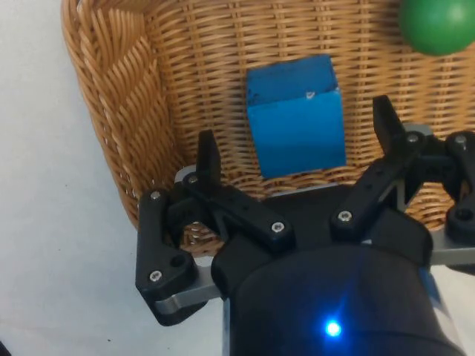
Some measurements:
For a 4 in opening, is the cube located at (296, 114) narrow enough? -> yes
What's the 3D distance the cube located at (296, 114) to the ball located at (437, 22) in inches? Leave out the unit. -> 3.2
